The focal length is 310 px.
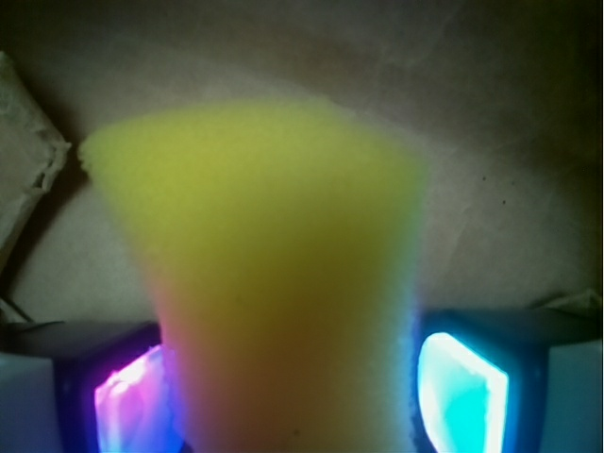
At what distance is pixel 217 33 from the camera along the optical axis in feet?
0.207

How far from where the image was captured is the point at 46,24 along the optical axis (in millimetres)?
65

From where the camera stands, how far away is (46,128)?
0.185ft

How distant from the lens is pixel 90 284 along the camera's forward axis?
64 millimetres

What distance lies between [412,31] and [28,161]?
84mm

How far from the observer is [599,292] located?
6.4cm

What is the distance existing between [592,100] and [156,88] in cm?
9.5

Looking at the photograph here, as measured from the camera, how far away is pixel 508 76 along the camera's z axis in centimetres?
6.0

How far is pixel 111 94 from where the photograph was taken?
6.5cm

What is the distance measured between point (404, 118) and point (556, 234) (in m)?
0.042

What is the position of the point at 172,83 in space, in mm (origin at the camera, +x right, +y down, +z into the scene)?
(-25, -32, 65)

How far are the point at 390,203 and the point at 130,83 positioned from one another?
6.2 centimetres

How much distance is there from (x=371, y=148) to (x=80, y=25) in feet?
0.232

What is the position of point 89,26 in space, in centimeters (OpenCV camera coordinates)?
(-4.4, -4.6, 6.4)

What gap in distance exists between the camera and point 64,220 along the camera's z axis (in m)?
0.064

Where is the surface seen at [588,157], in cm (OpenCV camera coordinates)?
(6.8, -1.7, 6.3)

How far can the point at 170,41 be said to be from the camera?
64 millimetres

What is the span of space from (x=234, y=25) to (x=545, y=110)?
6.8 cm
